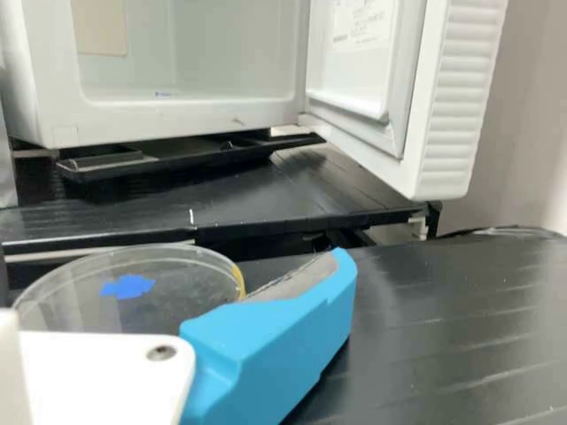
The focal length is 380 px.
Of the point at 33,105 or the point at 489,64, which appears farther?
the point at 33,105

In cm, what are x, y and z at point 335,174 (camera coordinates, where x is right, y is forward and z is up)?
(5.1, 40.5, 3.9)

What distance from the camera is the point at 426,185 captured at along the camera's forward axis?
0.712 ft

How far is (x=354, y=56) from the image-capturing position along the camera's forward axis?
12.52 inches

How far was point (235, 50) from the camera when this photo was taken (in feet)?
1.788

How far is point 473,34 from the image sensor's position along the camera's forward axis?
0.195 meters

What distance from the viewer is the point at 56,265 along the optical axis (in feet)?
0.820

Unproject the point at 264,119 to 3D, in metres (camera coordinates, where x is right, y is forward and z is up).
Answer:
(-0.028, 0.474, 0.114)

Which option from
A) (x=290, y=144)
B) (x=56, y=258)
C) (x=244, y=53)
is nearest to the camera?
(x=56, y=258)

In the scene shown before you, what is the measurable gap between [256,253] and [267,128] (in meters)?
0.253

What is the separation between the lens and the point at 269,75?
514 mm

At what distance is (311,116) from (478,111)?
0.976ft

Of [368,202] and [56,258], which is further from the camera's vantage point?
[368,202]

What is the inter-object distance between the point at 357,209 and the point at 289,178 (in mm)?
105

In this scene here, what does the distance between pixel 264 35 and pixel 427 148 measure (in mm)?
369

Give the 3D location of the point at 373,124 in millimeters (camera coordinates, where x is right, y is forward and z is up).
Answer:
(60, 271, 62)

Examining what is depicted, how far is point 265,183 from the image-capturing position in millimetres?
372

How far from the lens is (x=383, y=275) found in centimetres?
19.4

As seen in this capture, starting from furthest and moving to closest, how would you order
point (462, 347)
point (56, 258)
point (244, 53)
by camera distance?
point (244, 53), point (56, 258), point (462, 347)

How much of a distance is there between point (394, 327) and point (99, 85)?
0.581 m

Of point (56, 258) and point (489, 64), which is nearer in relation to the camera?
point (489, 64)

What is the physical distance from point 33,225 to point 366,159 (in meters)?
0.243

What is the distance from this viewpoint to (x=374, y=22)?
0.905ft
